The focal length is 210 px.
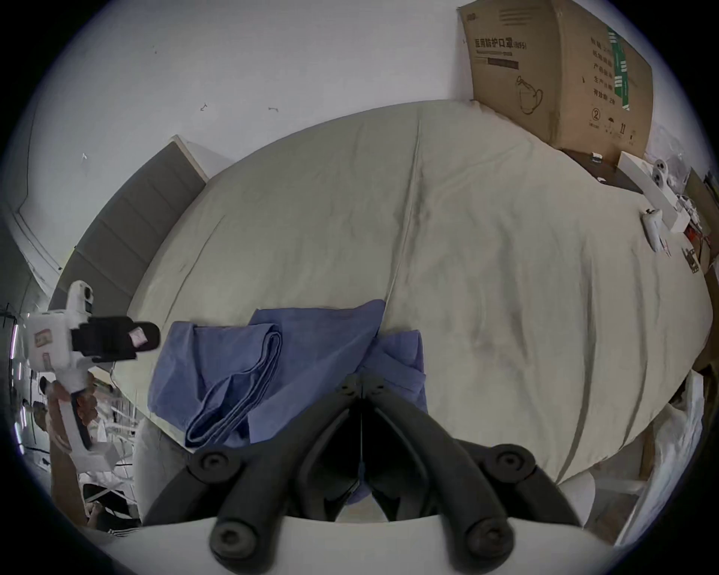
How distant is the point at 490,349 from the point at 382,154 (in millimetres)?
430

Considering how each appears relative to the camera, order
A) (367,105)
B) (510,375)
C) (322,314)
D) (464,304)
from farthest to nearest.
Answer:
(367,105) > (322,314) > (464,304) > (510,375)

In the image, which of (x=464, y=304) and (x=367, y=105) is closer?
(x=464, y=304)

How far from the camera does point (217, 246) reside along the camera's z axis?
0.41 meters

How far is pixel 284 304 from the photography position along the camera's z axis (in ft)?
0.85

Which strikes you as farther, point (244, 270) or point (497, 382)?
point (244, 270)

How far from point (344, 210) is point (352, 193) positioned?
4.7 cm

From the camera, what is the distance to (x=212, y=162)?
89.5 centimetres

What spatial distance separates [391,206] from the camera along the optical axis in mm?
301

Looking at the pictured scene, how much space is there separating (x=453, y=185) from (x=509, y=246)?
0.465ft

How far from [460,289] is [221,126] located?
128.2 centimetres

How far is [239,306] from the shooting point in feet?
0.93

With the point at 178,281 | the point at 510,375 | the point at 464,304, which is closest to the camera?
the point at 510,375

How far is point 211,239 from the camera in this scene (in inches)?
17.38

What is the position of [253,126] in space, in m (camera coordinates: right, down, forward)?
(-0.528, -0.803, 0.771)

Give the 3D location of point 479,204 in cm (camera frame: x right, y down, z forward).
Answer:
(17.3, -12.0, 25.9)

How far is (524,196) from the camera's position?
0.25m

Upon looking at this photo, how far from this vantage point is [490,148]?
1.109 ft

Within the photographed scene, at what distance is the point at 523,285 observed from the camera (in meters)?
0.18

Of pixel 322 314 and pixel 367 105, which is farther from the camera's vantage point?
pixel 367 105

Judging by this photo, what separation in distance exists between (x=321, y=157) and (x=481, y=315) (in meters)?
0.53

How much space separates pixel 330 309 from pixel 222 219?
465mm

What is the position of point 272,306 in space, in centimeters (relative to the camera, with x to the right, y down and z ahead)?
(-11.3, 2.4, 26.3)
